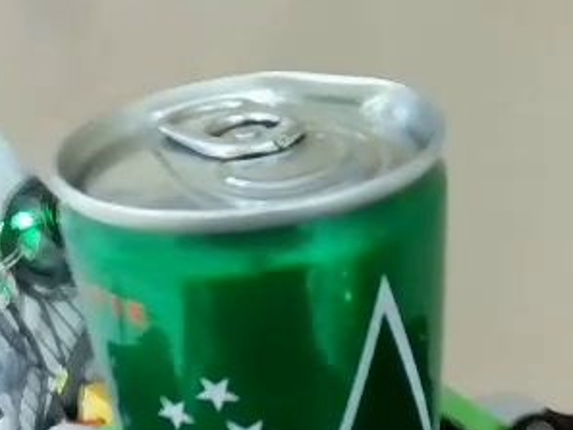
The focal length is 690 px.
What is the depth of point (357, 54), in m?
0.402
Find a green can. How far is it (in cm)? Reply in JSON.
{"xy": [251, 220], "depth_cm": 8.2}
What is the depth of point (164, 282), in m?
0.087
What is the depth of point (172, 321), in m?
0.088
